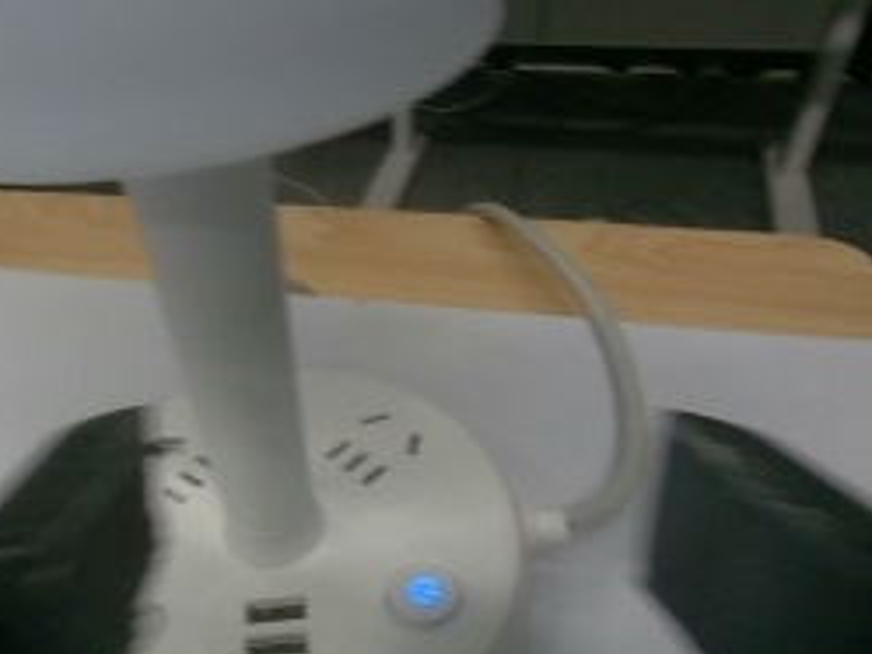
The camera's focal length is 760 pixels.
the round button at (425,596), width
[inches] roughly 0.6 inches
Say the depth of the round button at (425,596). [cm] That's 16.8 centimeters.
